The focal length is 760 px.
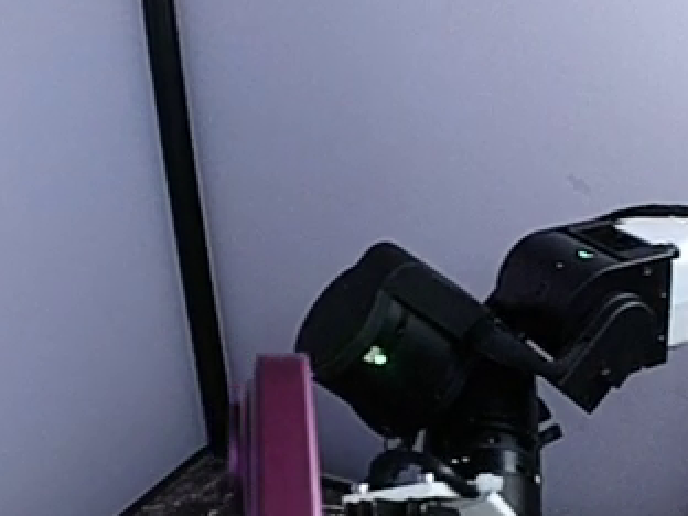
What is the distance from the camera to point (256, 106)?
3.006 ft

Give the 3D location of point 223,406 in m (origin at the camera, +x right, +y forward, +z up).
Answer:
(-0.174, 1.079, -0.217)

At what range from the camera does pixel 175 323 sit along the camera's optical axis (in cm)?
100.8

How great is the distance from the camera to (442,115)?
80.0cm

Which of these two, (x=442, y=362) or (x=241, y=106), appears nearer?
(x=442, y=362)

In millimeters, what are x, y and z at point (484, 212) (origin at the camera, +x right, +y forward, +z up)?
(152, 812, 49)

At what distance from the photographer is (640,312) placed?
31.9 cm

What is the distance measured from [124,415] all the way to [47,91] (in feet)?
1.368

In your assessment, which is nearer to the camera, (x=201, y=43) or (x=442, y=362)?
(x=442, y=362)

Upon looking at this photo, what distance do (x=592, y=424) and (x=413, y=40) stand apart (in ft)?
1.544

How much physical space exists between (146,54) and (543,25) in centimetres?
49.7

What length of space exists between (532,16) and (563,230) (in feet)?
1.359

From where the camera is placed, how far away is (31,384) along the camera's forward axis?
794 millimetres

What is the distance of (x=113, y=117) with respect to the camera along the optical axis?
87.9 centimetres

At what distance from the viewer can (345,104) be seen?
2.806ft

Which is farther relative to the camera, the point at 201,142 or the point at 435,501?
the point at 201,142

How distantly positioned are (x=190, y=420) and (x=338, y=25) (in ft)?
1.908

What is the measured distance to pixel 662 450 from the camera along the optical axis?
0.787 m

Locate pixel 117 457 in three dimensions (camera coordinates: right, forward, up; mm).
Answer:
(-289, 920, -257)

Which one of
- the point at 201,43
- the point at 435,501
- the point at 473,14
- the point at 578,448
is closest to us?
the point at 435,501

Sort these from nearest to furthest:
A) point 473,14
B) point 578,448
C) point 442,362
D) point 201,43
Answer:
point 442,362
point 473,14
point 578,448
point 201,43

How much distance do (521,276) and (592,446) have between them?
544 mm

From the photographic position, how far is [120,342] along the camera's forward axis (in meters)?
0.915
